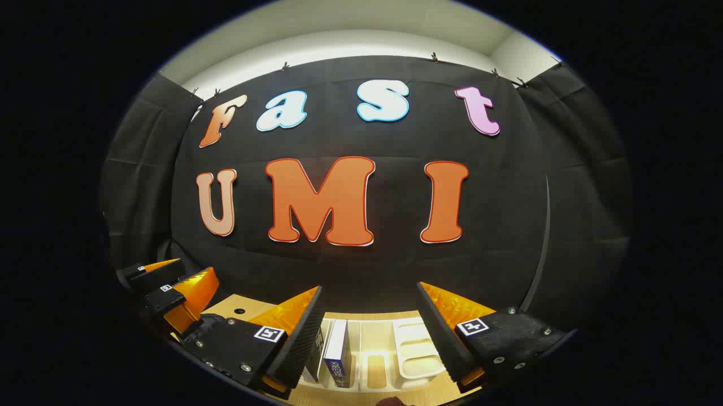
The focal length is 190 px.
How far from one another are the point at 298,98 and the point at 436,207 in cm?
69.7

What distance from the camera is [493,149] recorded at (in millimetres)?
544

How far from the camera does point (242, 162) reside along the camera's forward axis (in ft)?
1.819

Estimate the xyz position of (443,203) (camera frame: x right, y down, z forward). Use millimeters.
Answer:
(267, -14, 553)

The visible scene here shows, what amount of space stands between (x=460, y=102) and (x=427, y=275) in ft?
2.603

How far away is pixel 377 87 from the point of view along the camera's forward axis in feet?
1.786

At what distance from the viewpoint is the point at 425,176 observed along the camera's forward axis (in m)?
0.546

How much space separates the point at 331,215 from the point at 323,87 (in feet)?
1.875

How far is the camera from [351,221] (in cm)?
56.2

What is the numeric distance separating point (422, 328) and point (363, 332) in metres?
0.157

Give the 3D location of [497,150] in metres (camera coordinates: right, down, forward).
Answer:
(0.547, -0.260, 0.545)

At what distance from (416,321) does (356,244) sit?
33.3 cm

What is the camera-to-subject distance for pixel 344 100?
55.1 centimetres

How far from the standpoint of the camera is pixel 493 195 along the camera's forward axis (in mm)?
558

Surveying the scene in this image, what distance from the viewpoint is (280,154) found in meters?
0.554

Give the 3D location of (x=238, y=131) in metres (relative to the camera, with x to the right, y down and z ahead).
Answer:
(-0.512, -0.361, 0.556)

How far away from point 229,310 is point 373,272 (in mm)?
688

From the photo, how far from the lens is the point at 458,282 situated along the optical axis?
0.602 m
